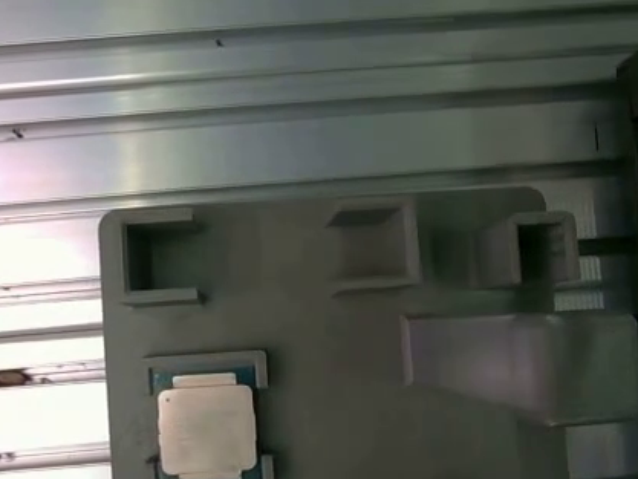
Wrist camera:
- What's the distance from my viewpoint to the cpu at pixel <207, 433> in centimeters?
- Somewhere near 26.0 cm.
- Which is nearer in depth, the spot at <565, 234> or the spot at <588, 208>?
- The spot at <565, 234>, I think.
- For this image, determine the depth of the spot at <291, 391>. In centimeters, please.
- Approximately 28.2 cm.
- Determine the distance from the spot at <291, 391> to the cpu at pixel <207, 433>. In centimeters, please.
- 4.5 cm
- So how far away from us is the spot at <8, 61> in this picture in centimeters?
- Around 29.2 cm.
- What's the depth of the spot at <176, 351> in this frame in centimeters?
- Looks like 27.6 cm.
